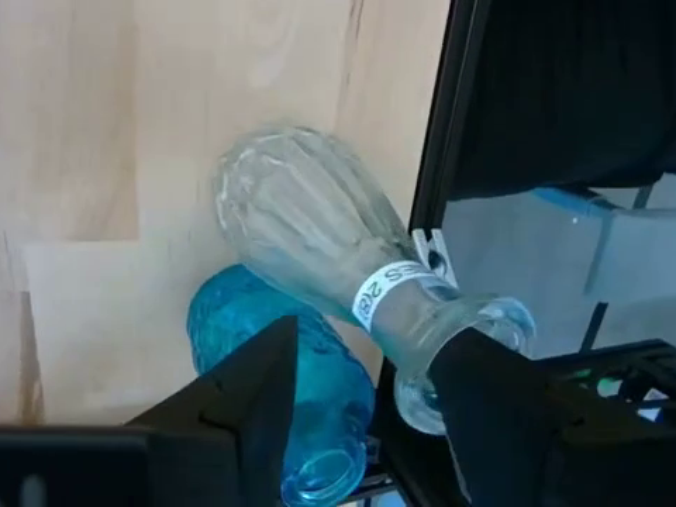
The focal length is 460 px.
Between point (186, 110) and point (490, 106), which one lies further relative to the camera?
point (490, 106)

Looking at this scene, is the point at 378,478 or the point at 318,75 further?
the point at 378,478

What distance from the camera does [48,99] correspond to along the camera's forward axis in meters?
0.17

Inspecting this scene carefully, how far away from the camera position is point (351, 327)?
0.27m

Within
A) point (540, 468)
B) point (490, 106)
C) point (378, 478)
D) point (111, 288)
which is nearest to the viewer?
point (540, 468)

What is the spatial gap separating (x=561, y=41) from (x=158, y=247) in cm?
32.9

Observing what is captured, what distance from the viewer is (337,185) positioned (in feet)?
0.56

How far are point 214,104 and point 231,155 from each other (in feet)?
0.07

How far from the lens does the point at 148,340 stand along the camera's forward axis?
0.22 meters

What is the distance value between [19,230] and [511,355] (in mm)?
190

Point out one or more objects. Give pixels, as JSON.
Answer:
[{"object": "toppled clear vase", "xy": [326, 224]}, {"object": "toppled teal vase", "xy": [333, 390]}]

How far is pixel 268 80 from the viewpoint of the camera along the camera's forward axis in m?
0.20

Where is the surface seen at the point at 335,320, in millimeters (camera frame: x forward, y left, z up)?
(259, 1, -38)

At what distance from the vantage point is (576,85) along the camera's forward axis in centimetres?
36.5

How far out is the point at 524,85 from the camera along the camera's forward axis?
35.1cm

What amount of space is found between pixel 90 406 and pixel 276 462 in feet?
0.59

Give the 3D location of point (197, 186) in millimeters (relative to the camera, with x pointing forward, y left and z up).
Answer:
(203, 63, 30)

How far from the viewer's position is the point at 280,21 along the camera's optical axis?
19.3 cm
